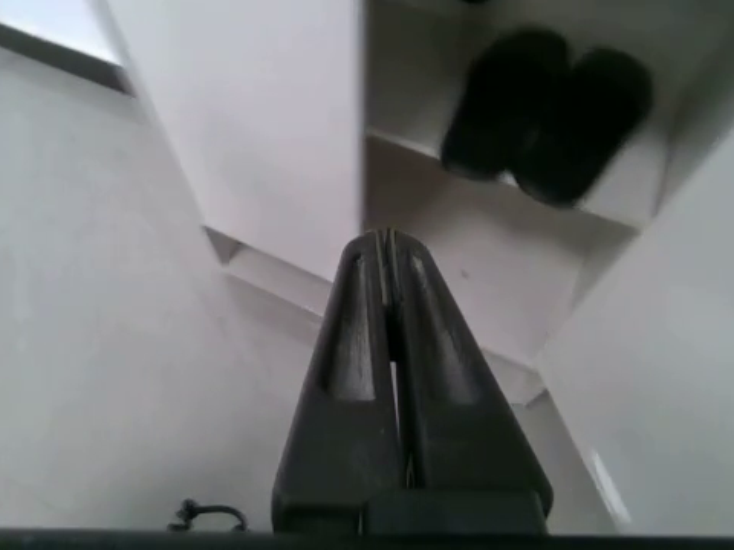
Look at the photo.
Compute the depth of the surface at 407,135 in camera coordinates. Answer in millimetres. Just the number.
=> 533
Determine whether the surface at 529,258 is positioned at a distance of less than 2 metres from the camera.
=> Yes
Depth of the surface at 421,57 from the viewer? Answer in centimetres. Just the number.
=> 58.8
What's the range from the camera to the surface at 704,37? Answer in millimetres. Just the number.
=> 501
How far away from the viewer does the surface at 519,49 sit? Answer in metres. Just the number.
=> 0.534
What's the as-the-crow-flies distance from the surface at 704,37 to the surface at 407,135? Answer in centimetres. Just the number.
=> 30.3
